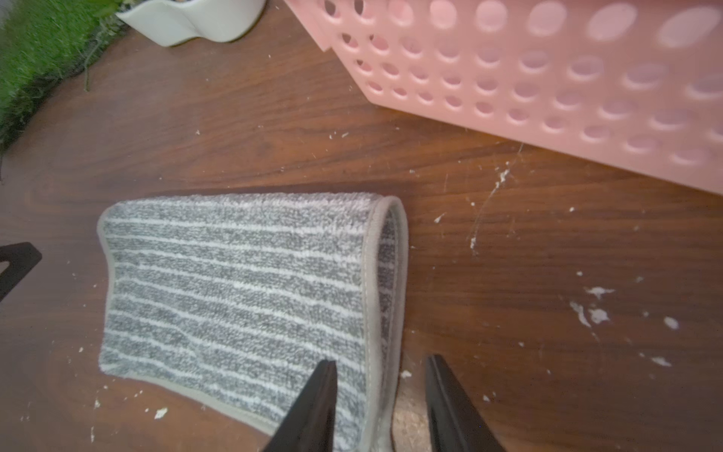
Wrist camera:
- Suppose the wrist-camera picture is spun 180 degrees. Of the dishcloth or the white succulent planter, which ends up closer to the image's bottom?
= the white succulent planter
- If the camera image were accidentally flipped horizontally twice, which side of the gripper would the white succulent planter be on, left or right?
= left
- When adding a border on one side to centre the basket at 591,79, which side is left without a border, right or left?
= left
